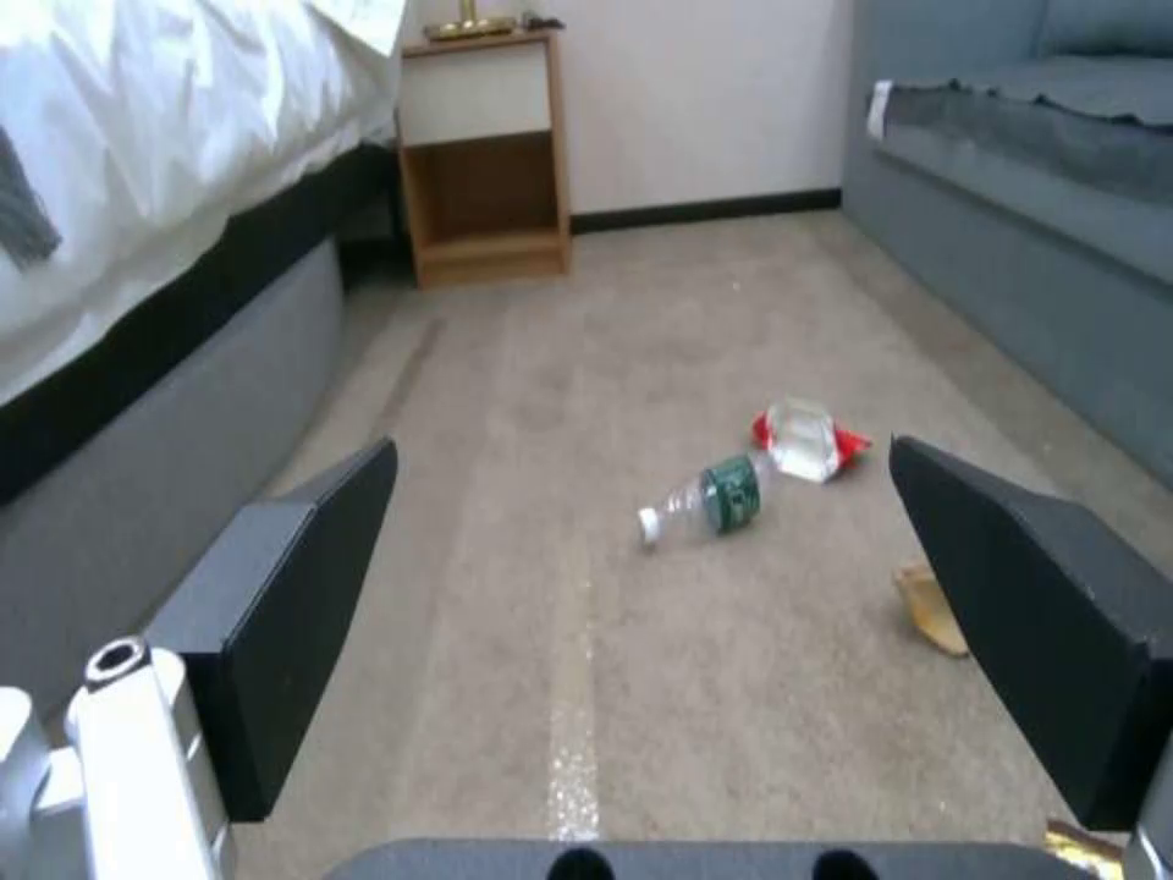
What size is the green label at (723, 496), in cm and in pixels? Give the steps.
True size ≈ 6.8 cm
Edge pixels: (704, 503), (758, 485)
Apparent size = √((758 − 704)² + (503 − 485)²) = 57 px
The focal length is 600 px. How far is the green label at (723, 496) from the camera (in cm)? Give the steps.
Distance = focal length × true size ÷ apparent size = 600 × 6.8 ÷ 57 = 71.6 cm
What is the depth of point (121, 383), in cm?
67.0
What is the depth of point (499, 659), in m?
0.63
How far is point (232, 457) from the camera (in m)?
0.86
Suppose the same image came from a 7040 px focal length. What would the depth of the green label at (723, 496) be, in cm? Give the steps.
Distance = focal length × true size ÷ apparent size = 7040 × 6.8 ÷ 57 = 839.9 cm
